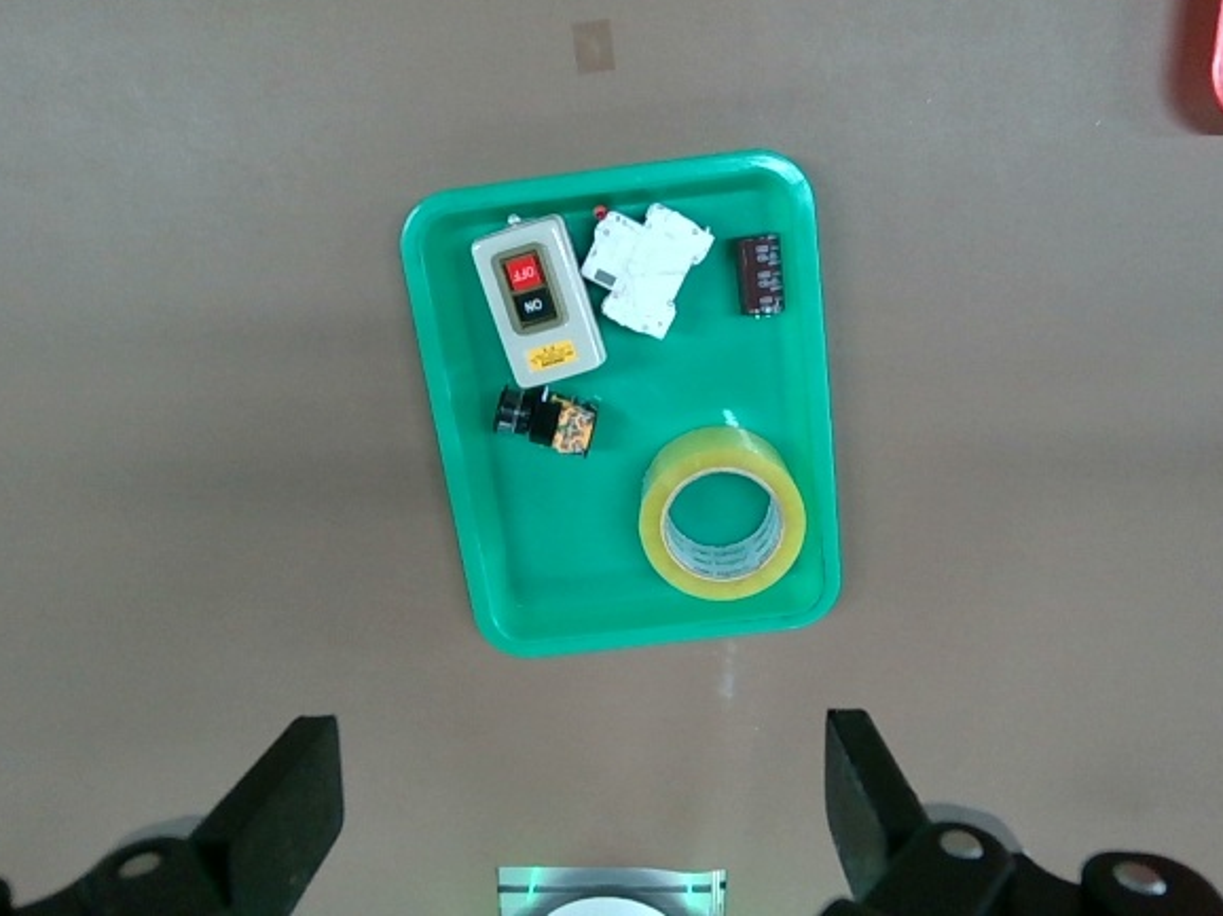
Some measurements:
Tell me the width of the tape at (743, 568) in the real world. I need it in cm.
11.0
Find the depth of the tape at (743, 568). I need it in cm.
56.6
